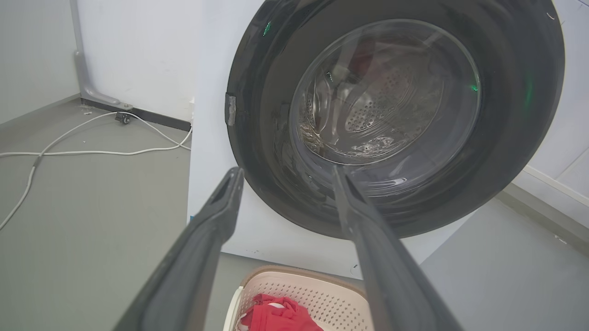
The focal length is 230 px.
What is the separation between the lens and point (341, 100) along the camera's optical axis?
0.43m

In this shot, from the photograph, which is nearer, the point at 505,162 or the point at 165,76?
the point at 505,162

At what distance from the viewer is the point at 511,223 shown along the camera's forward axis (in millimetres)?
1216

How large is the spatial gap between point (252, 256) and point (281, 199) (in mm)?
271

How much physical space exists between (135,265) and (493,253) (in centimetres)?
135.5

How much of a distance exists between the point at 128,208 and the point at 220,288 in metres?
0.40

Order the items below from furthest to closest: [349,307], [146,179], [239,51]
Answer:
[146,179] → [349,307] → [239,51]

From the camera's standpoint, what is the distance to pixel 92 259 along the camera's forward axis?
1.788 ft

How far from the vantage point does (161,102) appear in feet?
3.56

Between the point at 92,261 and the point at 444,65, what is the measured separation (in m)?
0.86

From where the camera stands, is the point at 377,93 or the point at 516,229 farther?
the point at 516,229

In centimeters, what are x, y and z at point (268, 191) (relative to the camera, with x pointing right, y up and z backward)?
(-5.1, -6.8, -44.5)

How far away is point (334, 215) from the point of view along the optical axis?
46.3 cm

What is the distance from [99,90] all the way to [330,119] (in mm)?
1193

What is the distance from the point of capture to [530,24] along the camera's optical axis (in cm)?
26.9

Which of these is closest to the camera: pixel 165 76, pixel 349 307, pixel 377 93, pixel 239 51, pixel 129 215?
pixel 239 51

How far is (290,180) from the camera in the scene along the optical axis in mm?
441

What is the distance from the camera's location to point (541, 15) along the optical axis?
262 millimetres

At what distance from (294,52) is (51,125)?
1.18m

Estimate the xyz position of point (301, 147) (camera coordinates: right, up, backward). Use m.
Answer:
(0.013, 0.019, -0.439)

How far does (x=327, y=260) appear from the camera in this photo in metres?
0.62

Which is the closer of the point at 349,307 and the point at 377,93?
the point at 377,93

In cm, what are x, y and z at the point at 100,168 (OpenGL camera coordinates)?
(-70.9, -3.9, -80.1)
